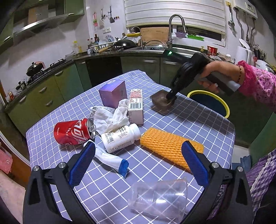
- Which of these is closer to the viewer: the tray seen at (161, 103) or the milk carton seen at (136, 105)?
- the milk carton
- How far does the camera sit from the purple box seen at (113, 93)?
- about 30.7 centimetres
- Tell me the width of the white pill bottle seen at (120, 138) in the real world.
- about 4.5 centimetres
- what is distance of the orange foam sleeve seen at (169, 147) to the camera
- about 20.5 centimetres
